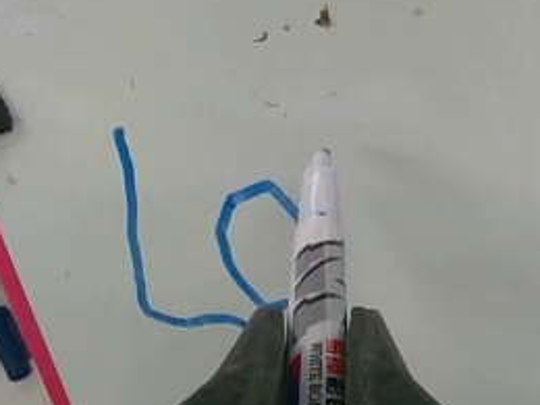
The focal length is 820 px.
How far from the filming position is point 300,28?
0.630ft

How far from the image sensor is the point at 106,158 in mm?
221

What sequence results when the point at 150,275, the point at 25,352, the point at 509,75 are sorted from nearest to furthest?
the point at 509,75
the point at 150,275
the point at 25,352

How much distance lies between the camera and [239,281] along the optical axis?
0.23m

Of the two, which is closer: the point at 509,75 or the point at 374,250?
the point at 509,75

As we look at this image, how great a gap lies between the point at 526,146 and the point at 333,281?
0.243ft

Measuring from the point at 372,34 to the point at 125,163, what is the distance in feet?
0.24

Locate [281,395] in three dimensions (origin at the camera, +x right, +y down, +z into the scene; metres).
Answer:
(0.002, 0.026, 0.108)

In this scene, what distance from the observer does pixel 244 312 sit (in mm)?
229

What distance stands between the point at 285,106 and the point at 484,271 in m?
0.07

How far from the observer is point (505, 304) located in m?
0.21

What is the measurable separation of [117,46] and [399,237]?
0.09 metres

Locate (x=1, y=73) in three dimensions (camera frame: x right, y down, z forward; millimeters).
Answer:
(-69, -33, 219)

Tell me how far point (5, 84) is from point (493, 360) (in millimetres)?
148

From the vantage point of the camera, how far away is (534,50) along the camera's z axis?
0.18 m

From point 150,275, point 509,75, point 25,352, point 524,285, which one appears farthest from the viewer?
point 25,352

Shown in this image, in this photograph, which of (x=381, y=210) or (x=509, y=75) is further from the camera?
(x=381, y=210)

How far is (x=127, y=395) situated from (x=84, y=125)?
0.281 feet

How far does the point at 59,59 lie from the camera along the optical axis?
21.3 centimetres

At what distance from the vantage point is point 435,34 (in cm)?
18.4

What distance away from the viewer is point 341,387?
0.11 meters

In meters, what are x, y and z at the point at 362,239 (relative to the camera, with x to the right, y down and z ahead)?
(0.024, 0.010, 0.208)
